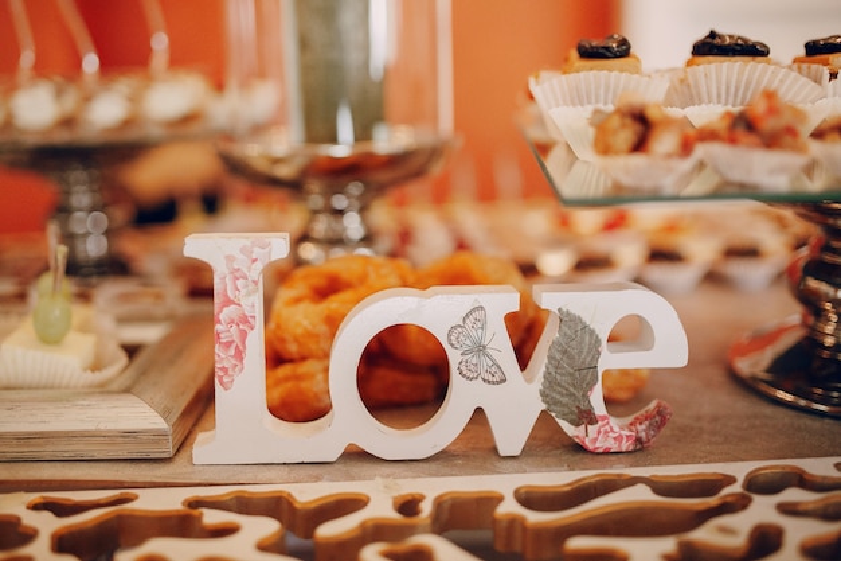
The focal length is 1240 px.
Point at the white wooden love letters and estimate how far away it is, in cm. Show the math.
Pixel: (466, 355)
Opposite edges: (216, 363), (684, 363)
Span in the image = 684 - 216 = 468 px
Real span ≈ 21.0 cm
Distance from the camera = focal length * real span / span in the image = 1240 * 21.0 / 468 = 55.6 cm
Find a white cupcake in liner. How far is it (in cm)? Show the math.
Pixel: (740, 85)
Opposite edges: (669, 88), (822, 88)
Span in the image = 822 - 669 = 153 px
Real span ≈ 7.2 cm
Distance from the camera = focal length * real span / span in the image = 1240 * 7.2 / 153 = 58.4 cm
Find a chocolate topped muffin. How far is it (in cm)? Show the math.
Pixel: (727, 49)
Opposite edges: (692, 49), (770, 49)
Span in the image = 770 - 692 = 78 px
Real span ≈ 3.7 cm
Distance from the camera = focal length * real span / span in the image = 1240 * 3.7 / 78 = 58.8 cm
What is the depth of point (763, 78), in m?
0.58
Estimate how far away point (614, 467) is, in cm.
55.5
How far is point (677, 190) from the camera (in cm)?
50.3
